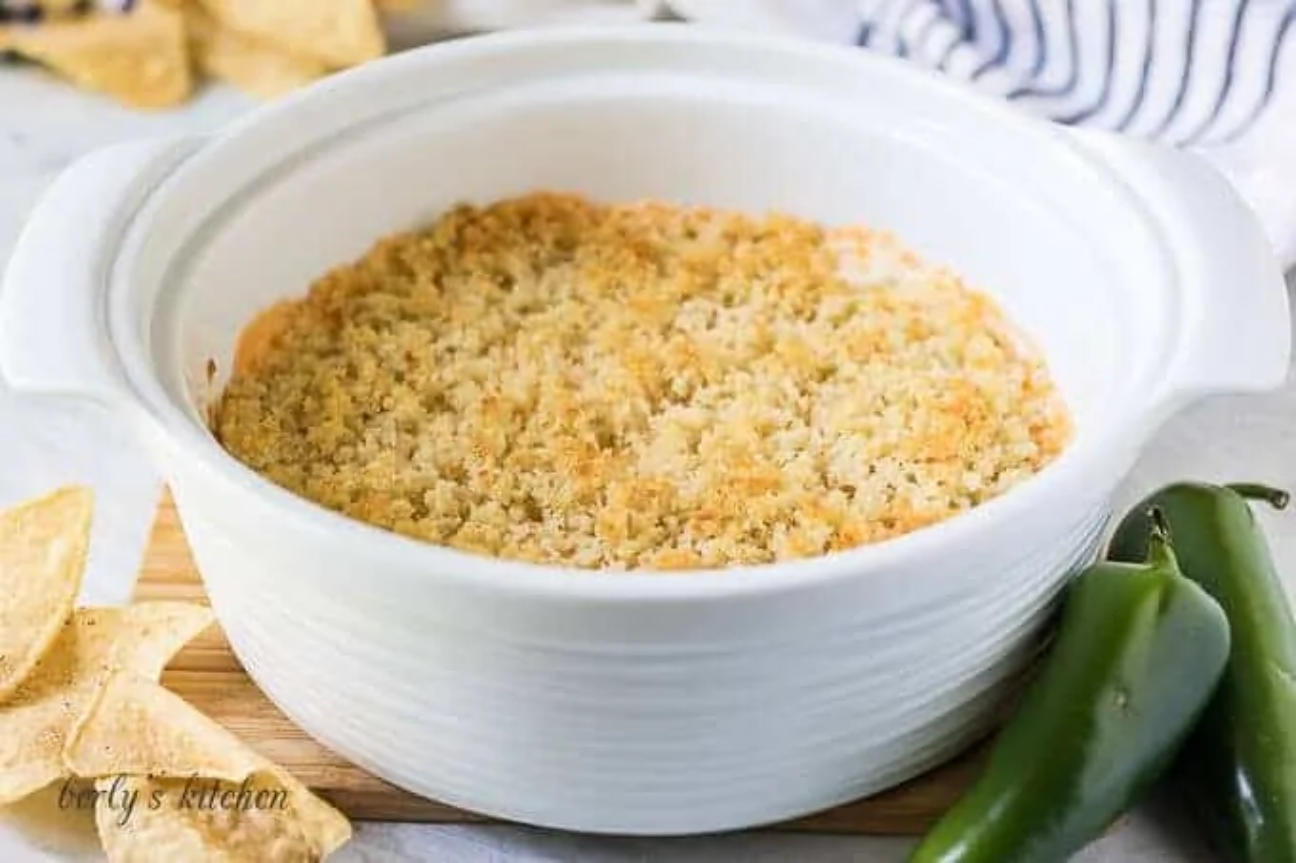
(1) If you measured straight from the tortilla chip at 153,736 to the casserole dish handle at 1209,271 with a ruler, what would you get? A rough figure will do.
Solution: 258 millimeters
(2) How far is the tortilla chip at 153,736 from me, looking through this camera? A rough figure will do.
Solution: 653 millimeters
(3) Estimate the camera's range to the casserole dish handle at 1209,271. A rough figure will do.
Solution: 666 millimeters
